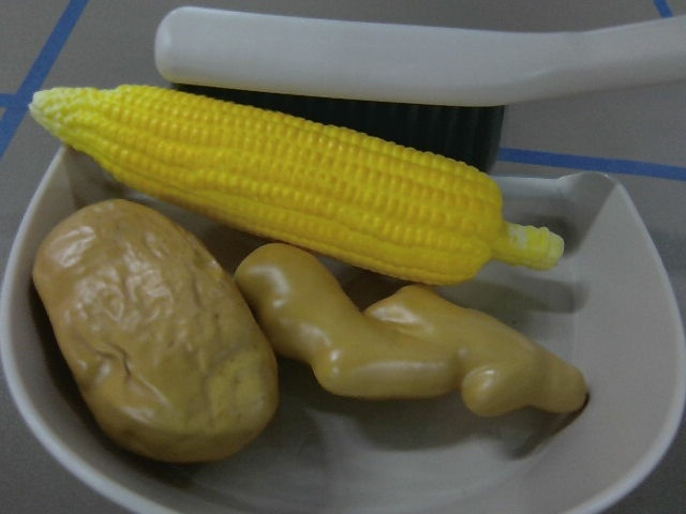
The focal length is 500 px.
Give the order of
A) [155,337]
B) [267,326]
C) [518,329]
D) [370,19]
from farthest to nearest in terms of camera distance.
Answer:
1. [370,19]
2. [518,329]
3. [267,326]
4. [155,337]

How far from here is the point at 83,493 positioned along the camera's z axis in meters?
0.165

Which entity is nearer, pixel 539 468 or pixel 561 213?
pixel 539 468

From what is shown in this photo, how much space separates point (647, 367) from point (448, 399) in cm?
7.0

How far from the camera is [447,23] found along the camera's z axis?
12.77 inches

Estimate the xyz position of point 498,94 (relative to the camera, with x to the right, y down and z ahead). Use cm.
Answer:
(5.2, -5.5, 16.6)

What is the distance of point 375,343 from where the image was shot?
16.4 centimetres

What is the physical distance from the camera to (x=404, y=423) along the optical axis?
18.6 cm

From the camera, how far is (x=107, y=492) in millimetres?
123

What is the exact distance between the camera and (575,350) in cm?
20.8

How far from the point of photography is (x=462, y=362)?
0.168 m

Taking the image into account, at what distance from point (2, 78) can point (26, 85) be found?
0.014 meters

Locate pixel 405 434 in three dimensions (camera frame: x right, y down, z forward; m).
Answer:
(0.023, 0.064, 0.184)

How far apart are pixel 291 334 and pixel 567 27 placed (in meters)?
0.303

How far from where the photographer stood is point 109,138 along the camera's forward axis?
17.5 centimetres

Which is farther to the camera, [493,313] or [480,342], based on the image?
[493,313]

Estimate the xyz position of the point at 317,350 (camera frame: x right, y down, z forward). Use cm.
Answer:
(-0.8, 2.9, 16.0)

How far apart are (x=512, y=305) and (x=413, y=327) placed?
67 mm

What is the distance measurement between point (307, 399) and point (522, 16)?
29.6cm

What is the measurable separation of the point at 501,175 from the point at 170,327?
0.616ft

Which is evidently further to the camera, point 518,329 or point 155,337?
point 518,329

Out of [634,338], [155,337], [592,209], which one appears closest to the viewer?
[155,337]

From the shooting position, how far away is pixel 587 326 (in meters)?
0.210
